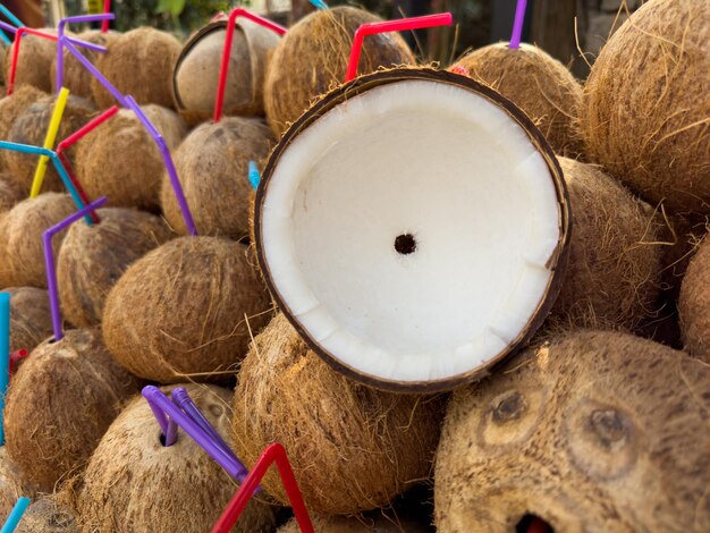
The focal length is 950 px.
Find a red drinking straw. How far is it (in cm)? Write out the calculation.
Position in the image: (228, 51)
Opposite edges: (214, 120), (253, 14)
Size in the image = sqrt((253 - 214)^2 + (120 - 14)^2) = 113 px
Real size: about 7.1 cm
Depth = focal length * real size / size in the image = 950 * 7.1 / 113 = 59.7 cm
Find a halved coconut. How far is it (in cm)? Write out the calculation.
Position in the image: (414, 228)
Opposite edges: (389, 72), (437, 389)
Size in the image = sqrt((437 - 389)^2 + (389 - 72)^2) = 321 px
Real size: about 13.3 cm
Depth = focal length * real size / size in the image = 950 * 13.3 / 321 = 39.4 cm
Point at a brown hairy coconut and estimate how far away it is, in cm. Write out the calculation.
Position in the image: (330, 428)
Opposite edges: (239, 373), (421, 480)
Size in the image = sqrt((421 - 239)^2 + (480 - 373)^2) = 211 px
Real size: about 9.2 cm
Depth = focal length * real size / size in the image = 950 * 9.2 / 211 = 41.4 cm
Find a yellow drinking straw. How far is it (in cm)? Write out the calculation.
Position in the image: (49, 141)
Opposite edges: (32, 197), (66, 87)
Size in the image = sqrt((66 - 32)^2 + (197 - 87)^2) = 115 px
Real size: about 7.2 cm
Depth = focal length * real size / size in the image = 950 * 7.2 / 115 = 59.5 cm
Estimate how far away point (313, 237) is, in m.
0.404
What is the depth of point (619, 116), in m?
0.426
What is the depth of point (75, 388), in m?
0.543
